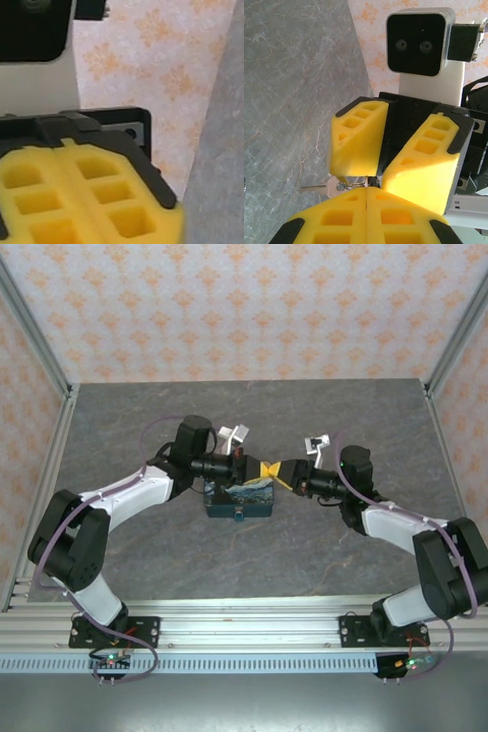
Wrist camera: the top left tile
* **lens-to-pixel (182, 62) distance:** 0.756 meters
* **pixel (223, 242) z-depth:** 0.523 meters
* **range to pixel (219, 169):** 0.583 meters
